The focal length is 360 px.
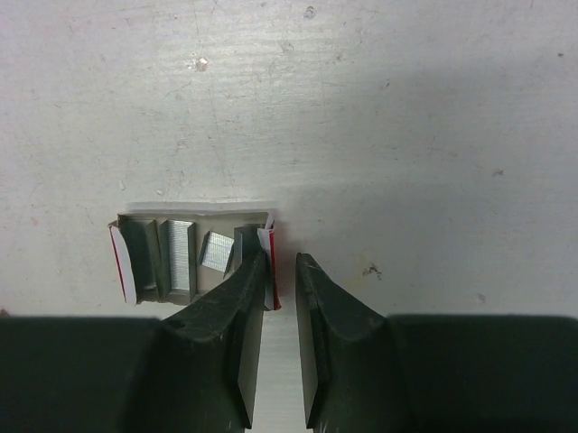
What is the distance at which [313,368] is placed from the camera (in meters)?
0.069

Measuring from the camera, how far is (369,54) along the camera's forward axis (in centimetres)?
12.2

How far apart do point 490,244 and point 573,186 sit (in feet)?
0.113

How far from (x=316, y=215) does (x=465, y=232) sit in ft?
0.191

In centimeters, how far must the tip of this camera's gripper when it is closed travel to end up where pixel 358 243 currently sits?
3.3

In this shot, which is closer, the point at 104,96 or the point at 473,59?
the point at 473,59

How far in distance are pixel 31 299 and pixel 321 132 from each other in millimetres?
167

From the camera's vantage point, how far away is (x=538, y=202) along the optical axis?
0.130 meters

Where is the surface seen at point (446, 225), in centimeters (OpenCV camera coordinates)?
(6.2, 0.4, 13.8)

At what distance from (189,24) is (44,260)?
0.129 meters

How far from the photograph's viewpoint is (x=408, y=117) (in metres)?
0.127

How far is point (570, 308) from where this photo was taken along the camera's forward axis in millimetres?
142

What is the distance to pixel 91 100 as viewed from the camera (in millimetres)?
141

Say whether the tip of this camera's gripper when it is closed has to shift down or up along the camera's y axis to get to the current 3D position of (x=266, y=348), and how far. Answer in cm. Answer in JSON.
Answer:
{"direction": "down", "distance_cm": 4.5}

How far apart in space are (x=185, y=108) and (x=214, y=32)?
0.098ft

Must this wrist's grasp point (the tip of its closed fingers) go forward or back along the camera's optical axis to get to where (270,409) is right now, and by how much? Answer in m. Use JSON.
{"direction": "forward", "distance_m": 0.032}

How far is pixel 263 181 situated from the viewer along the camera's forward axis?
14.2 cm

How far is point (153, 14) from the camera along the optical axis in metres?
0.127

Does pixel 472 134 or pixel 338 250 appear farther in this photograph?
pixel 338 250

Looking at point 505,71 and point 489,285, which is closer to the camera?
point 505,71

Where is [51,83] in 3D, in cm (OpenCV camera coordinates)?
(-9.4, -5.3, 14.1)

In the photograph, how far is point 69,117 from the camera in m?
0.144

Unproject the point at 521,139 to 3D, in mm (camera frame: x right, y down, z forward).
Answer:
(83, -27, 124)

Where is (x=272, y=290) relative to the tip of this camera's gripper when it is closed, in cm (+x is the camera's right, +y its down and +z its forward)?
(-0.3, 1.3, 0.1)

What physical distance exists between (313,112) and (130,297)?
0.370ft
